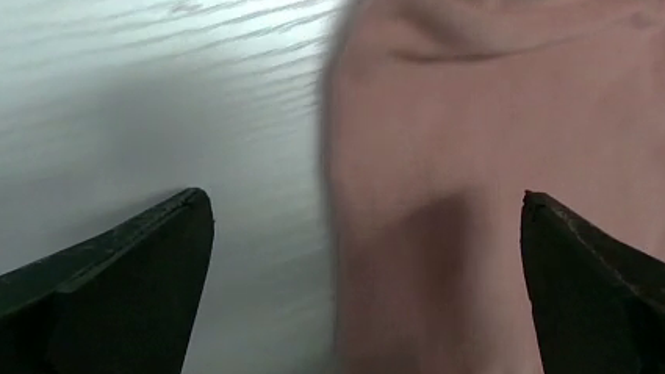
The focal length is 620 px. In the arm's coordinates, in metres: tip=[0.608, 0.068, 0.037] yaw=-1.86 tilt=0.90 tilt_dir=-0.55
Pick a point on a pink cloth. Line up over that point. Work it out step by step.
Pink cloth: at (628, 11)
Spot straight below the gripper: (348, 197)
Offset right in the image ≈ 0.088 m
Offset up in the image ≈ 0.053 m
Image right, in the arm's axes = (cos(yaw), sin(yaw)) = (cos(-1.86), sin(-1.86)) = (-0.285, -0.958)
Image up, in the arm's axes = (-sin(yaw), cos(yaw)) = (0.958, -0.285)
Move = offset right × image right + offset up × image up = 0.088 × (-0.285, -0.958) + 0.053 × (0.958, -0.285) = (0.026, -0.099) m
Goal = tip + move = (0.608, 0.068) + (0.026, -0.099) = (0.634, -0.031) m
Length of the move = √(0.026² + (-0.099)²) = 0.102 m
Lined up to begin with (within 0.02 m)? 0.102 ≥ 0.02, so no
